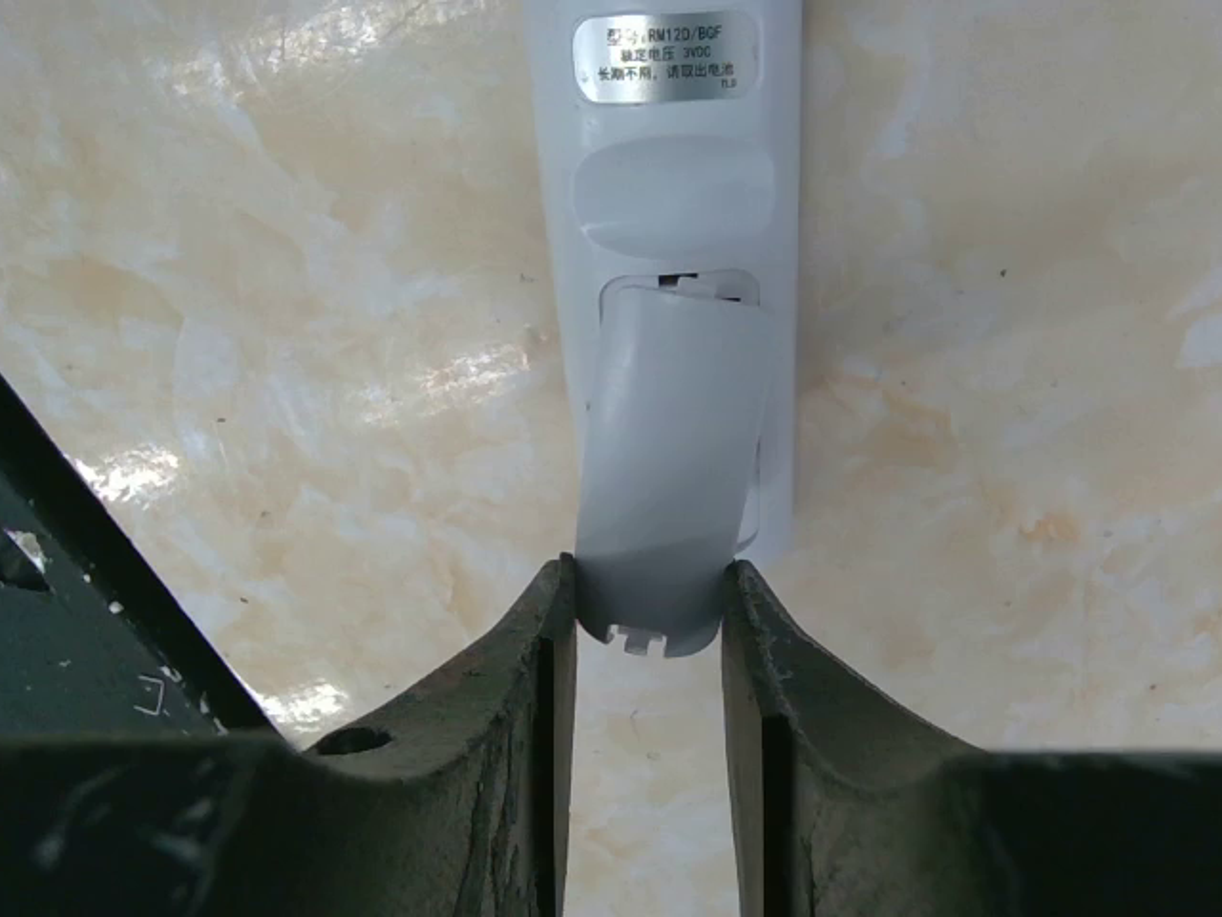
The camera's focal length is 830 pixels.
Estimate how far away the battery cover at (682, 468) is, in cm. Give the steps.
Actual size ≈ 2.8 cm
Endpoints: (584, 458), (758, 476)
Size in pixels = √((758 - 584)² + (476 - 458)²) = 175 px
Depth = focal length × actual size / size in pixels = 830 × 2.8 / 175 = 13.3 cm
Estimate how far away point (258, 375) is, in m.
0.17
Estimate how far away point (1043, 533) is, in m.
0.20
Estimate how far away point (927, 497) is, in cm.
19.4
